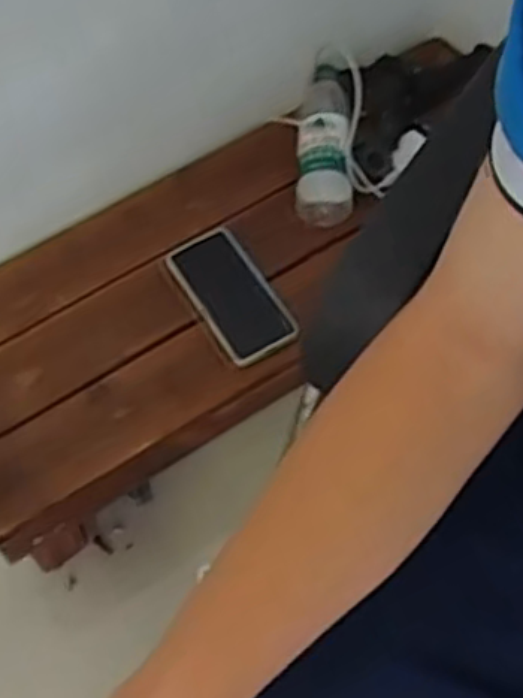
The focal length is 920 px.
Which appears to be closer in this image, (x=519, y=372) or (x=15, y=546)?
(x=519, y=372)

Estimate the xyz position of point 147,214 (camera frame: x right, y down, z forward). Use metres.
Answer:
(-0.133, -0.156, 1.057)

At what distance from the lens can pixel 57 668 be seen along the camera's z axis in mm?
1036

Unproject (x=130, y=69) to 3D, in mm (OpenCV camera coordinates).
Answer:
(-131, -281, 906)

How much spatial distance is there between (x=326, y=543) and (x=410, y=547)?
0.046 meters

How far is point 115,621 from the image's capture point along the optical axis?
106.4 centimetres

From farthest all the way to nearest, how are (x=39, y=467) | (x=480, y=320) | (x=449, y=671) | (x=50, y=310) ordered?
(x=50, y=310) > (x=39, y=467) > (x=449, y=671) > (x=480, y=320)

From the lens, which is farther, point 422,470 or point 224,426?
point 224,426

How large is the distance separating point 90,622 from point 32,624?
2.54 inches

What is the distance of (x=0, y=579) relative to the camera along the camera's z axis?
1044mm

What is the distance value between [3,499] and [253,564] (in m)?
0.568

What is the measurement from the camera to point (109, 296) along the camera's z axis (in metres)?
1.006

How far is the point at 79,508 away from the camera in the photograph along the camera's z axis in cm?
93.6

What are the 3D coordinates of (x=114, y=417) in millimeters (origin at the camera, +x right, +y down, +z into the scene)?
(-150, 70, 939)

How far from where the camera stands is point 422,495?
0.417m

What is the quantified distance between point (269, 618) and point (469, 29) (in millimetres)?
981

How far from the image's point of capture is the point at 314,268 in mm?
1021

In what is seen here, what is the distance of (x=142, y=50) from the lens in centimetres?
88.6

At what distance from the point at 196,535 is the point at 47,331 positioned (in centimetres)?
30.8

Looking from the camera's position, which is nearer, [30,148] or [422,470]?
[422,470]

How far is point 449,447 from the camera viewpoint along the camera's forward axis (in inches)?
16.30

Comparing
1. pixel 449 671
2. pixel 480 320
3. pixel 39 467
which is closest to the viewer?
pixel 480 320

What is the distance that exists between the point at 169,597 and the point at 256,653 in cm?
71.1
